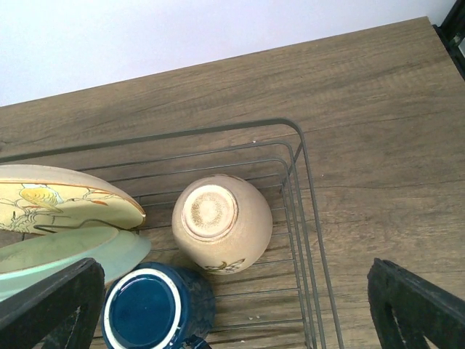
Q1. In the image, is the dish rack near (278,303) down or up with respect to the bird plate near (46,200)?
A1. down

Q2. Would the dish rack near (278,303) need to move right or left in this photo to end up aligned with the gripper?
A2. left

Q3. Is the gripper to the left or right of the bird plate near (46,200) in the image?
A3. right

